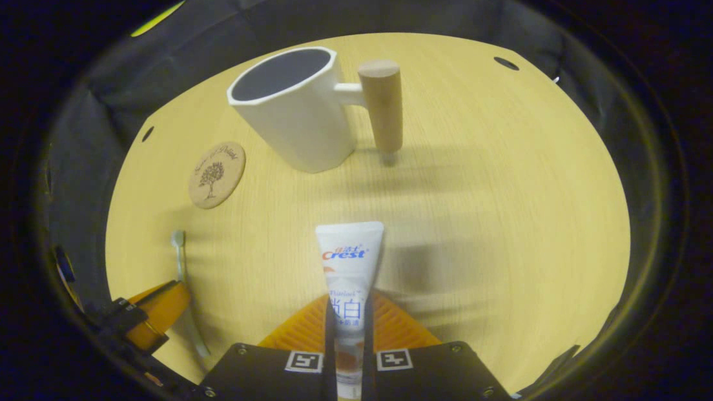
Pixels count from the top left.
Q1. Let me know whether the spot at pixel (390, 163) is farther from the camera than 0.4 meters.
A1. nope

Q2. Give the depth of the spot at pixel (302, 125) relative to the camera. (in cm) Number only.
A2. 12.2

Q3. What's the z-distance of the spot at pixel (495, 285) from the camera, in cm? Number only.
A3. 12.5

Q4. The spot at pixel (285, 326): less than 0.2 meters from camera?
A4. yep

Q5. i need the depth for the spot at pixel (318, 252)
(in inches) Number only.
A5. 6.0

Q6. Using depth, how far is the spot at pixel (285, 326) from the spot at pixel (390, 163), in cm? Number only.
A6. 15.7

